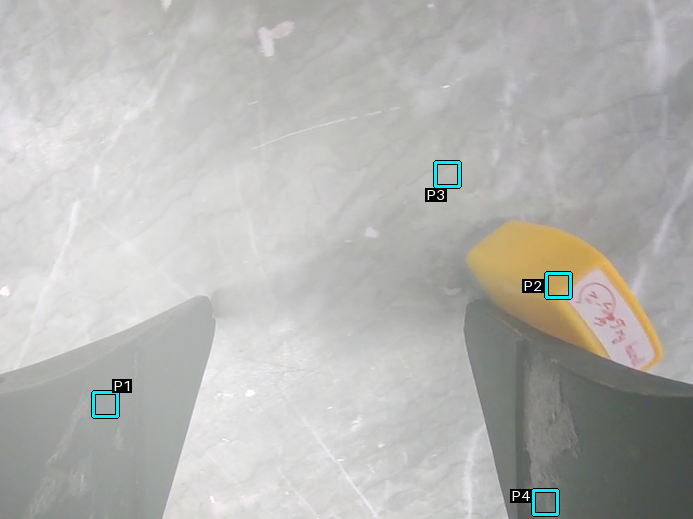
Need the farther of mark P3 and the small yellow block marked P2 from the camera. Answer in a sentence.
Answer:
Between mark P3 and the small yellow block marked P2, the more distant from the lens is mark P3.
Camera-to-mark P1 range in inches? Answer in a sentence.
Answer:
Mark P1 appears at a camera distance of 3.4 inches.
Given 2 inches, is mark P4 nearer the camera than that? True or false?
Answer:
False.
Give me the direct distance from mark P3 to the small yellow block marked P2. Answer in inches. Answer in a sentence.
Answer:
distance from mark P3 to the small yellow block marked P2 is roughly 2.0 inches
